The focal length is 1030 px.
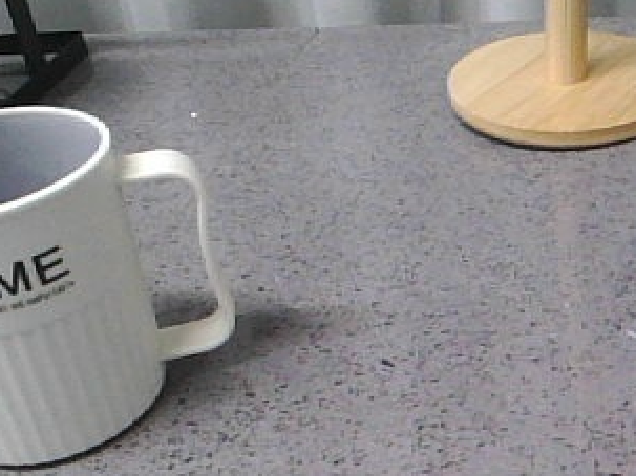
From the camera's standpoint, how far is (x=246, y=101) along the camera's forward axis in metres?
0.61

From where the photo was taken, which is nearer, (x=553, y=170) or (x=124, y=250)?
(x=124, y=250)

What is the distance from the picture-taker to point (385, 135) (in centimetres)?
54.7

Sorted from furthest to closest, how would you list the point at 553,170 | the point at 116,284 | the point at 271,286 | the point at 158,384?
the point at 553,170 > the point at 271,286 > the point at 158,384 > the point at 116,284

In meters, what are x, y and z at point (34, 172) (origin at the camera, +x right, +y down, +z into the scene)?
(-0.096, -0.022, 0.374)

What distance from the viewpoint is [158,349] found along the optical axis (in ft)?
1.24

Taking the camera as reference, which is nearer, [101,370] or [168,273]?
[101,370]

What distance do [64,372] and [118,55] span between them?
0.40 metres

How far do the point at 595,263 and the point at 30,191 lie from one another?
0.22 m

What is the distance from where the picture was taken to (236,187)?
518 mm

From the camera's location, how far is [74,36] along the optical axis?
0.70 m

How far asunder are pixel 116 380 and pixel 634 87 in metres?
0.32

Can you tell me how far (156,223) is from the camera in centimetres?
49.8

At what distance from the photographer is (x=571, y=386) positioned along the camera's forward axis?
350mm

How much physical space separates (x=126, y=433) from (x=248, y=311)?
0.08 meters

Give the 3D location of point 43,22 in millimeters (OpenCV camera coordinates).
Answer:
(-193, -153, 784)

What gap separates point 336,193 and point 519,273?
0.12m

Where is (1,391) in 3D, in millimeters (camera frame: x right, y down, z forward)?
(-98, 48, 338)

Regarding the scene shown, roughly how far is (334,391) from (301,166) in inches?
7.25

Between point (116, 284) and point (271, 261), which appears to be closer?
point (116, 284)

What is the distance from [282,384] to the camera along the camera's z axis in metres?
0.38

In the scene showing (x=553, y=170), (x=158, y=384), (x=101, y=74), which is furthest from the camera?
(x=101, y=74)

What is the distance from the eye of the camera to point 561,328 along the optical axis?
0.38m
